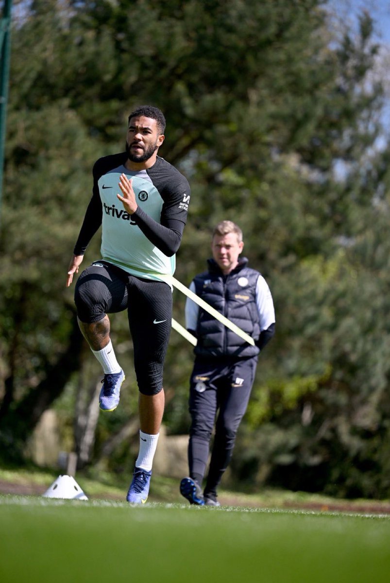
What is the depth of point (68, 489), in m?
10.250
